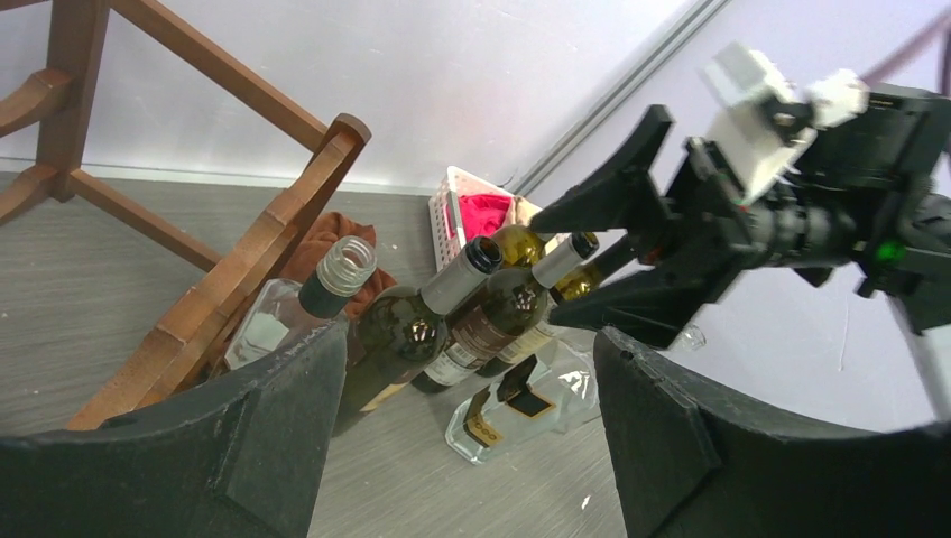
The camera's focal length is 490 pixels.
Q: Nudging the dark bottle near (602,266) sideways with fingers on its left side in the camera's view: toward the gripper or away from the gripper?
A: away from the gripper
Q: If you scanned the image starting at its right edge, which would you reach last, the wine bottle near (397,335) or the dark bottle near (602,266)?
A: the wine bottle
